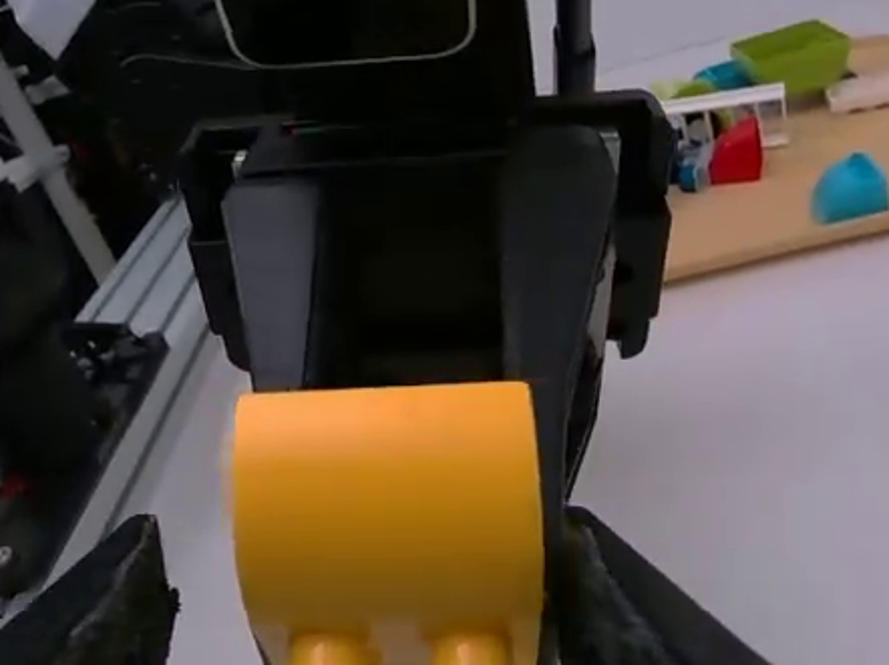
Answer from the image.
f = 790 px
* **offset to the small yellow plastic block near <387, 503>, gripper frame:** 0.2 cm to the right / 1.7 cm up / 1.0 cm back.
